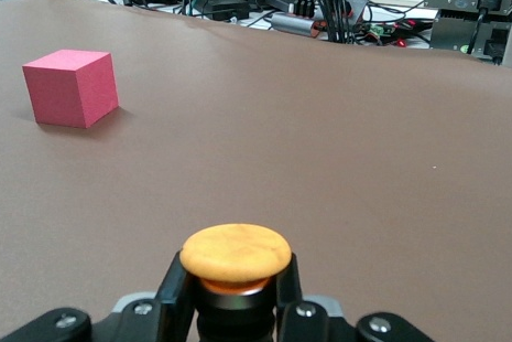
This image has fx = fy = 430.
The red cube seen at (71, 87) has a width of 8 cm.
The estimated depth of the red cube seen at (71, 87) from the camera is 39 cm.
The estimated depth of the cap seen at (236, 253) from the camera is 15 cm.
